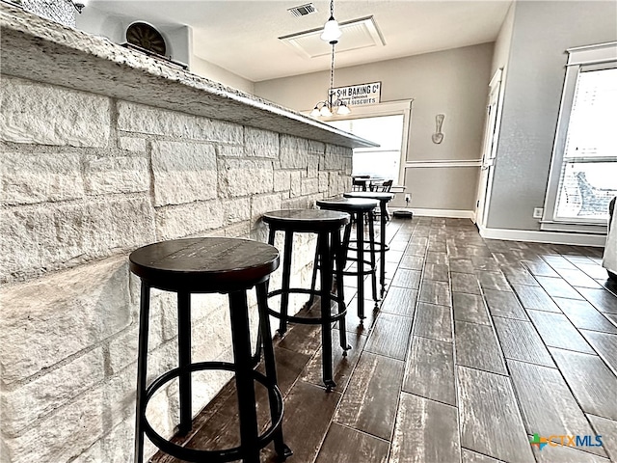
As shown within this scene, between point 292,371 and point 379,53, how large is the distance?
5.82m

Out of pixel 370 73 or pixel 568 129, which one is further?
pixel 370 73

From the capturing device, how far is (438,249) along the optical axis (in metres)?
3.46

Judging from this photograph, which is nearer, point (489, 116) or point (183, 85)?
point (183, 85)

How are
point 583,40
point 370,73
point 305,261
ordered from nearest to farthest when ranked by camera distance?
point 305,261 → point 583,40 → point 370,73

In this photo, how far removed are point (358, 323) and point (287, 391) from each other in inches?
26.4

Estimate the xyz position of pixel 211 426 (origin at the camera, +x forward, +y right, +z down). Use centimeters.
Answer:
(105, -33, 67)

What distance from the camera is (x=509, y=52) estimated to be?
3750mm

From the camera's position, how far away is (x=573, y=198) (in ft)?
12.0

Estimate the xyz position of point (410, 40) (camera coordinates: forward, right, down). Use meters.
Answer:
(4.99, 1.66, -3.10)

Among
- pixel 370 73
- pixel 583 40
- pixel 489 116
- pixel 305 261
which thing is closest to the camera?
pixel 305 261

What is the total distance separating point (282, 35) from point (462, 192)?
13.4ft

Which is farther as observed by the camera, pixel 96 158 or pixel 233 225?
pixel 233 225

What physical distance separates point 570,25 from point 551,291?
323 centimetres

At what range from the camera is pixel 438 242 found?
149 inches

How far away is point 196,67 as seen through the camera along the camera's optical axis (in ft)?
18.5

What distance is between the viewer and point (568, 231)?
3730 mm

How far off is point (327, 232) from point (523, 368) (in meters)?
1.09

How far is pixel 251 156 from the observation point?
133 cm

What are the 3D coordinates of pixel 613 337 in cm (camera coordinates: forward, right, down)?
(165, 164, 57)

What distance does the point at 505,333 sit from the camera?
1686mm

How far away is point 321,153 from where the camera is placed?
2119mm

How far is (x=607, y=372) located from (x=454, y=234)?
3.04 metres
